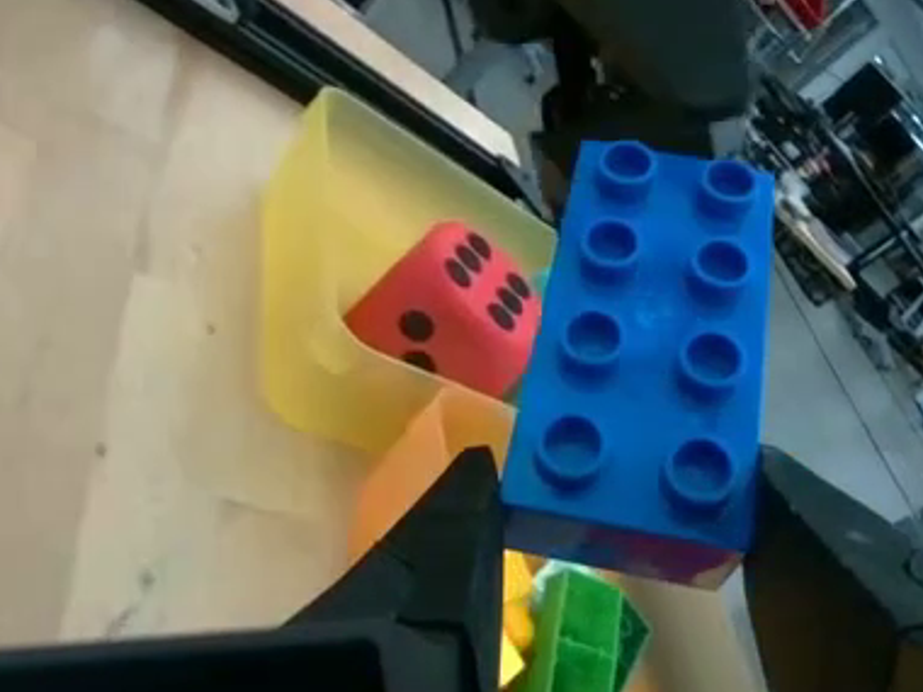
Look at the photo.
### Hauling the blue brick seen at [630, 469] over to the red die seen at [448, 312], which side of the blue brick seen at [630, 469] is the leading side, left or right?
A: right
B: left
B

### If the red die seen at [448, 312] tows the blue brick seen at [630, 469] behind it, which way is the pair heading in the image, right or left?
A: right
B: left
B

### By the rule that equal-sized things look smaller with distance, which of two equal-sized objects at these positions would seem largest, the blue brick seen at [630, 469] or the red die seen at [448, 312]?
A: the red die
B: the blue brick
B

